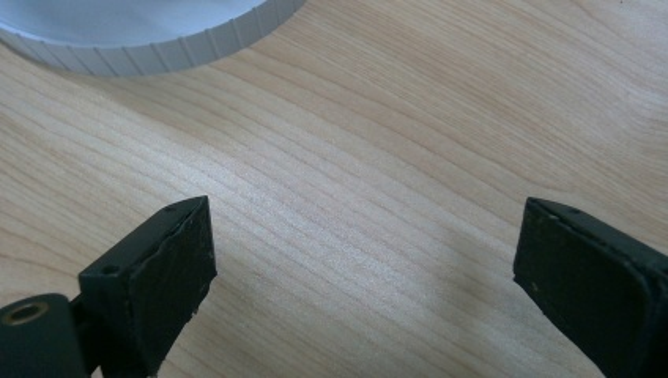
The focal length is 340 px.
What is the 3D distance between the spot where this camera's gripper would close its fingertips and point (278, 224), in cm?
2.8

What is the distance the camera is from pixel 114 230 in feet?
0.373

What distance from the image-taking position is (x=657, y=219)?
0.120m

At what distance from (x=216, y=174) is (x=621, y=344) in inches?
4.58

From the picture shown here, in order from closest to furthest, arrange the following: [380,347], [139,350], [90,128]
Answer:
[139,350] < [380,347] < [90,128]

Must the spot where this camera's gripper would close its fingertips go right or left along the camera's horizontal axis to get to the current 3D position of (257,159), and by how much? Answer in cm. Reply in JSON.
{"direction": "left", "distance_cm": 3.6}

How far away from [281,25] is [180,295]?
0.119 meters

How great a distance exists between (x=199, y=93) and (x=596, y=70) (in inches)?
6.41

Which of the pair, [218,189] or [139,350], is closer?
[139,350]

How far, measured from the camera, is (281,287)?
10.9 cm

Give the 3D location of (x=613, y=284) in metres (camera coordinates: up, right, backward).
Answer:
(-0.018, 0.051, -0.062)

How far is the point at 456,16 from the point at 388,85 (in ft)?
0.163

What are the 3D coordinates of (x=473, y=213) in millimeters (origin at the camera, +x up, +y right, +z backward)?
(-9, 49, -119)

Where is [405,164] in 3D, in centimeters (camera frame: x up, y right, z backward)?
(0.9, 2.6, -12.5)

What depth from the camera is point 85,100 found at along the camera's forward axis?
0.131 m

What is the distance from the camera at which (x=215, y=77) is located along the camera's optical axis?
0.446ft

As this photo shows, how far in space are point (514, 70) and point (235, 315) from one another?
0.142 meters

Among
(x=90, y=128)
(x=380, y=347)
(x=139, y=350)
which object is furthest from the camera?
(x=90, y=128)

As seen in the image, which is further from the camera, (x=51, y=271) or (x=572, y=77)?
(x=572, y=77)

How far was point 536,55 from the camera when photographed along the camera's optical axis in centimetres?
14.4

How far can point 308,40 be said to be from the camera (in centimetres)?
14.4

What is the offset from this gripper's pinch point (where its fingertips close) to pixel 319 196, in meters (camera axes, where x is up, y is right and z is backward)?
(0.004, -0.014, -0.007)

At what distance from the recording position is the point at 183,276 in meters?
0.074

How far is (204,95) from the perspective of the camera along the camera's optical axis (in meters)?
0.133

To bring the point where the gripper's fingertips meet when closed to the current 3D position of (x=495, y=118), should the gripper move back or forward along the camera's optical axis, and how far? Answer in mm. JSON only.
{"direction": "forward", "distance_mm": 20}

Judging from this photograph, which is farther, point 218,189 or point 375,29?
point 375,29

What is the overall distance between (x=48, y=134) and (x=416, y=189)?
5.38 inches
